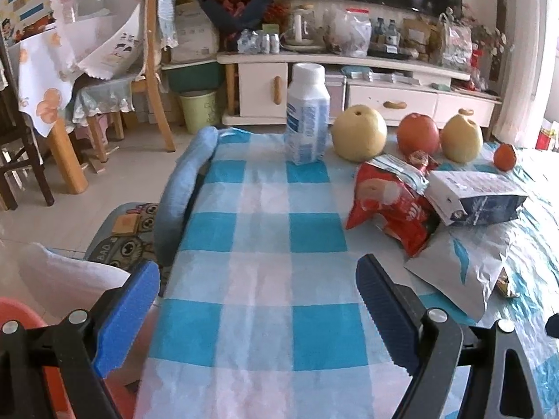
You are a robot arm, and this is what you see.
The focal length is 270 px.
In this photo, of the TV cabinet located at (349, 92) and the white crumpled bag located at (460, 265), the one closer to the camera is the white crumpled bag.
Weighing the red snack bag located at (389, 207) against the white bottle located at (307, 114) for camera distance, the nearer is the red snack bag.
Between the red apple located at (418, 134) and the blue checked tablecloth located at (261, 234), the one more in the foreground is the blue checked tablecloth.
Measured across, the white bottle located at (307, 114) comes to 2 inches.
